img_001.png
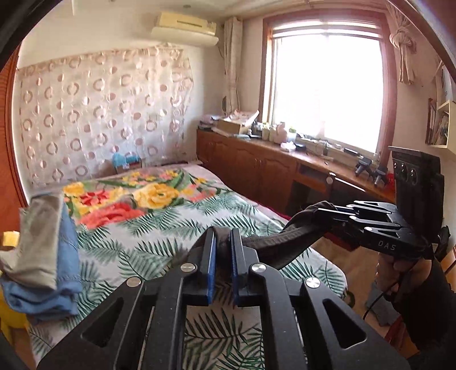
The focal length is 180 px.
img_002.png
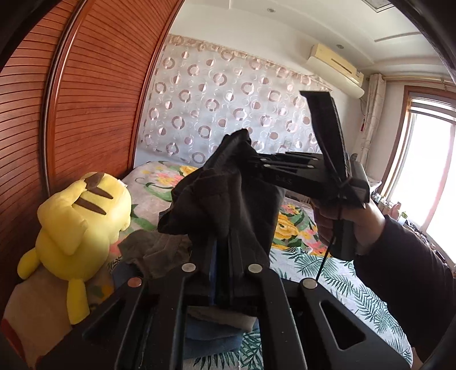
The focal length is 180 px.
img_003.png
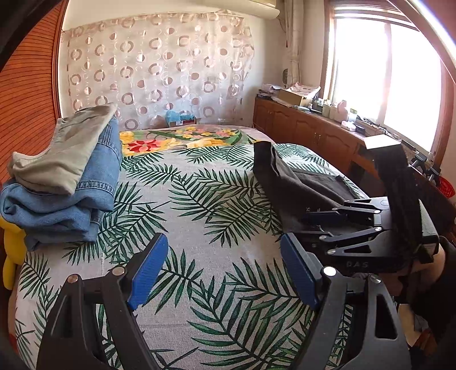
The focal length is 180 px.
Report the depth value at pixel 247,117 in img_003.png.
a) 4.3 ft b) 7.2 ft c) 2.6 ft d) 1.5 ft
b
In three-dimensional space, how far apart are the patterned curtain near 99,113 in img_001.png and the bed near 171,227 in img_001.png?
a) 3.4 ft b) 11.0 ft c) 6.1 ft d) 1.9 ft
c
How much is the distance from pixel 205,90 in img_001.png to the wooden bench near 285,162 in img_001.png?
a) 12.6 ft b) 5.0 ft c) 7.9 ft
b
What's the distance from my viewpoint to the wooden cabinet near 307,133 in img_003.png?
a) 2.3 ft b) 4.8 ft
b
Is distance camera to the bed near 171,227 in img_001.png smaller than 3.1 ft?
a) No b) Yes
b
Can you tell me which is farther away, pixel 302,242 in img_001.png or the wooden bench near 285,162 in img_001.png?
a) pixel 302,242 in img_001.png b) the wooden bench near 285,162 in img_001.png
b
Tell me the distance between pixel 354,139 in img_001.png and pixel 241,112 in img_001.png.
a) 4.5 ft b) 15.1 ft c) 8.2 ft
a
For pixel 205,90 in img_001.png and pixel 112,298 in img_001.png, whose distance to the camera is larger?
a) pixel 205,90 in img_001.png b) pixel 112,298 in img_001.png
a
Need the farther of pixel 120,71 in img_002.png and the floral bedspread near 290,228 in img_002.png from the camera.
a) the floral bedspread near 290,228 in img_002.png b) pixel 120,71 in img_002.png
a
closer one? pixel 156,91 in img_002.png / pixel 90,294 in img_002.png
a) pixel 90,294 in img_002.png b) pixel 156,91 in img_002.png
a
